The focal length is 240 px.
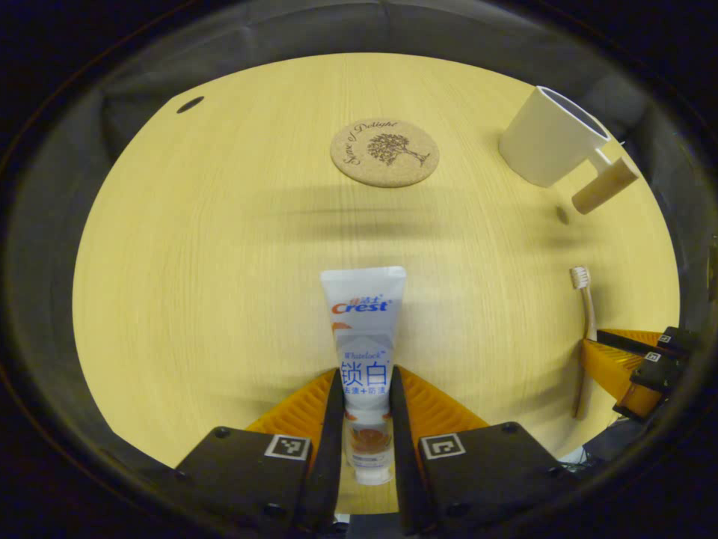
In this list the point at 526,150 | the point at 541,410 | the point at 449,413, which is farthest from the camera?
the point at 526,150

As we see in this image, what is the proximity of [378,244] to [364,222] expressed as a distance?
2.3 centimetres

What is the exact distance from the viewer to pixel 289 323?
0.535 ft

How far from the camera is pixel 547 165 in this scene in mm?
159

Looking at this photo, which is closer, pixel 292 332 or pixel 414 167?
pixel 292 332

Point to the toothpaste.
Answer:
(363, 352)

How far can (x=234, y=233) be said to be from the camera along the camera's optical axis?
0.595ft

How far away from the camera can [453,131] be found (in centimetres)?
21.3

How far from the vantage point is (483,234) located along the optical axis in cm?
18.0

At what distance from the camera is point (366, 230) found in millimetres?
181

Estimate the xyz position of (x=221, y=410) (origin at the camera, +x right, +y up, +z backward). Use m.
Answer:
(-0.117, -0.133, -0.143)

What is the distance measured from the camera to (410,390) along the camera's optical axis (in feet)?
0.381

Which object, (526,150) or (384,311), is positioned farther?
(526,150)

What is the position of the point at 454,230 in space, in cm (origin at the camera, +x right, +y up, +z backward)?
(7.7, 3.6, -18.1)

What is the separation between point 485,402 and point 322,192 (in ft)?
0.782

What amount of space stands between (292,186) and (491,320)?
0.208m

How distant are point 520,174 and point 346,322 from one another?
0.244 metres

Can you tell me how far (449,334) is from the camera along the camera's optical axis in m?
0.160
